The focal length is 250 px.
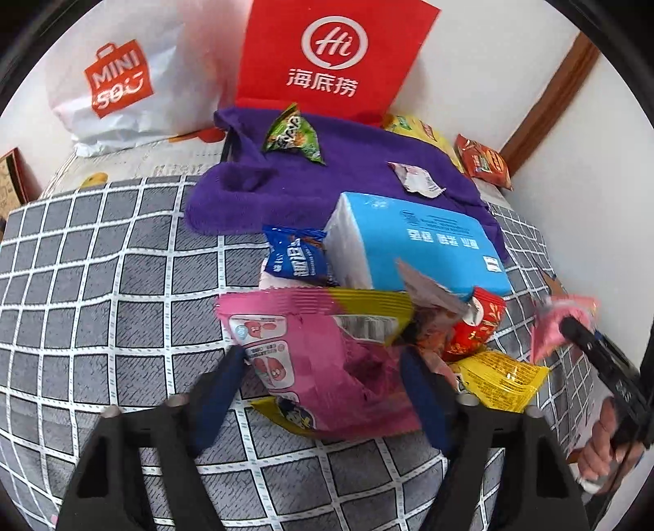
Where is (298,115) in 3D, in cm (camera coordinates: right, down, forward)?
(-2.6, -18.9, 23.5)

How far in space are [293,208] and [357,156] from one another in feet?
0.619

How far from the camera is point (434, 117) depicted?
1.397 feet

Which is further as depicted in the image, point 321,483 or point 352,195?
point 352,195

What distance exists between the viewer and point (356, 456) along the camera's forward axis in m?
0.129

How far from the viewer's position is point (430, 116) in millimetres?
423

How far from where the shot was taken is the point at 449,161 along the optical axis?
0.343 meters

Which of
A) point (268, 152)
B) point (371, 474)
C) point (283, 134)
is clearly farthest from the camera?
point (268, 152)

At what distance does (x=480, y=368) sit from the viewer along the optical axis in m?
0.155

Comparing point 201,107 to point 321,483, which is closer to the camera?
point 321,483

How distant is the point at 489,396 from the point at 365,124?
1.252 ft

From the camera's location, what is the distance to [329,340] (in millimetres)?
107

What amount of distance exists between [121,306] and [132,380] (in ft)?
0.174

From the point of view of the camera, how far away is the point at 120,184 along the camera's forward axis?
0.176m

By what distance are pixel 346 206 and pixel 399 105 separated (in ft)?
1.322

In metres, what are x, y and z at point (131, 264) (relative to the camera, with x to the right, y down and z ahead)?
(-0.146, -0.015, 0.151)

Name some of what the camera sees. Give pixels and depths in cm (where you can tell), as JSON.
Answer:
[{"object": "blue packet", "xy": [299, 262], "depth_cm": 16.8}, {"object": "small white wrapper", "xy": [417, 182], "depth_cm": 28.9}, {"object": "yellow packet", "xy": [499, 380], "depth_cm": 14.1}, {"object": "large pink snack bag", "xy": [311, 368], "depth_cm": 10.3}, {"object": "red packet", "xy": [478, 327], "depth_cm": 16.4}, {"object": "red paper bag", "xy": [331, 57]}]

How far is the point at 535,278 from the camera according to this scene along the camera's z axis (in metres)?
0.306
